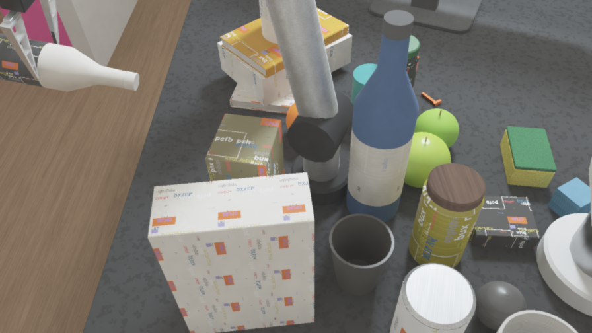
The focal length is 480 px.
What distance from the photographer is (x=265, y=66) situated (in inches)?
31.00

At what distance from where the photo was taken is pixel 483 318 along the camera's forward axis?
21.88 inches

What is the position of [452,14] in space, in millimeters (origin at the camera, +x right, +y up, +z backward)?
(333, 323, -1032)

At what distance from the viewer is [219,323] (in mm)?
565

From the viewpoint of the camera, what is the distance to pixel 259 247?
45.7 centimetres

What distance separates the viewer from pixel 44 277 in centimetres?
156.4

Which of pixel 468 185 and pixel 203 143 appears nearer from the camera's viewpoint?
pixel 468 185

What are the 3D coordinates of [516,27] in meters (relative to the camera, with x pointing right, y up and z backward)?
(0.460, 0.290, -1.011)

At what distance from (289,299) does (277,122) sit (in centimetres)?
19.7

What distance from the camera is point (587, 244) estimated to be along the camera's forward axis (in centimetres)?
56.8

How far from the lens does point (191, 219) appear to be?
1.443 ft

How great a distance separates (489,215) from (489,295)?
0.137 meters

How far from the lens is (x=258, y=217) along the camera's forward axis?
43.9 centimetres

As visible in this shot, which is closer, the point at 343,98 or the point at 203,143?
the point at 343,98

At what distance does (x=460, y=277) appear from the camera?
50.2 cm

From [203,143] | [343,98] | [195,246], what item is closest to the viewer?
[195,246]

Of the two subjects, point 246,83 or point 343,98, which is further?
point 246,83

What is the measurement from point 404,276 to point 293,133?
0.747 ft

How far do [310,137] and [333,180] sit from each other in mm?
101

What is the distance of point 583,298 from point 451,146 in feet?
0.977

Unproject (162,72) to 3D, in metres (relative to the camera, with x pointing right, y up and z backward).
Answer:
(-0.630, 0.445, -2.293)

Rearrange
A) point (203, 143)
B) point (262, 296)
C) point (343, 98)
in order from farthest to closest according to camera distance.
point (203, 143)
point (343, 98)
point (262, 296)

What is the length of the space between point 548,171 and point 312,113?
0.359 metres
